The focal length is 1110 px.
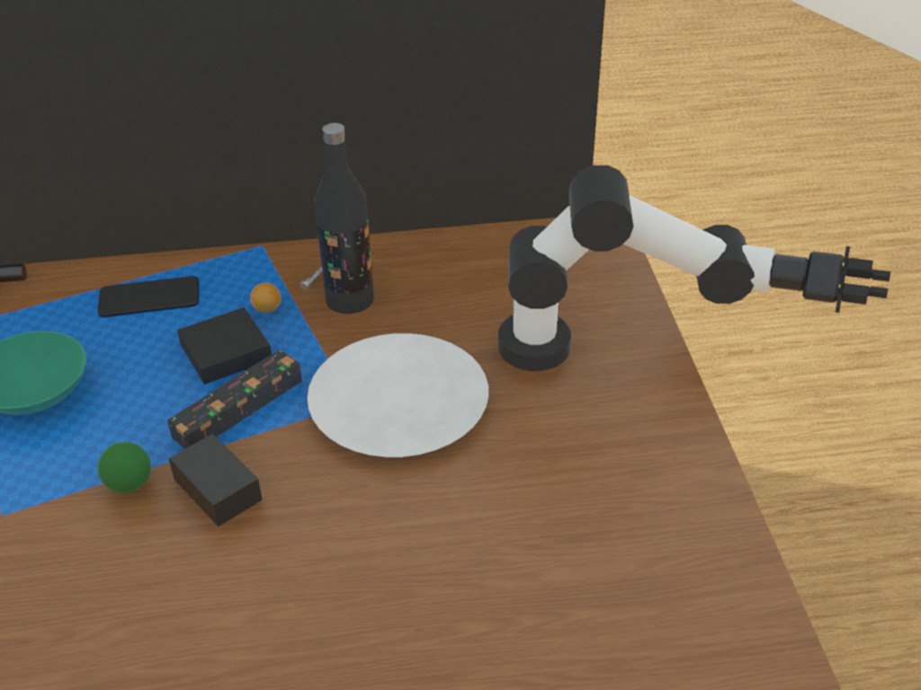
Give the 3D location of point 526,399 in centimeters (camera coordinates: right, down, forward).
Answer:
(9.3, 7.6, 156.0)

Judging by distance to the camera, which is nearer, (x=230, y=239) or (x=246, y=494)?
(x=246, y=494)

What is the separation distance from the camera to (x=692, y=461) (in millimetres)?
1466

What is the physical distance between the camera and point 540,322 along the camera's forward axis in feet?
5.150

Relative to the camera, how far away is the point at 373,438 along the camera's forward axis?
149.1 cm

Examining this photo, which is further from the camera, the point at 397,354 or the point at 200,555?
the point at 397,354

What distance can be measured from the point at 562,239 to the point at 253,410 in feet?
1.595

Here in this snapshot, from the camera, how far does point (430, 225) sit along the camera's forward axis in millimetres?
2219

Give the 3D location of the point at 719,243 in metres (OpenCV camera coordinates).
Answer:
(0.366, -0.143, 1.572)

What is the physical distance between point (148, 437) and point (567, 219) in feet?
2.093

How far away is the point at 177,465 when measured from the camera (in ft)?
4.636

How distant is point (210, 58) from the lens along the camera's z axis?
1.931 m

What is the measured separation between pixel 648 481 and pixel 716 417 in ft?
0.525

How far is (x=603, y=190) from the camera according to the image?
1.437m

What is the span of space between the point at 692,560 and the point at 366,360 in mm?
550

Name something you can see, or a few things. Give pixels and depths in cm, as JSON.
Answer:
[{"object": "box", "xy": [224, 345], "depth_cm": 160.9}, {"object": "bowl", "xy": [38, 370], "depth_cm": 161.0}]

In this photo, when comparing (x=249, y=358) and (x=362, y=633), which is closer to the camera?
(x=362, y=633)

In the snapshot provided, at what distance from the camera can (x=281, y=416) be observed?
5.049 ft
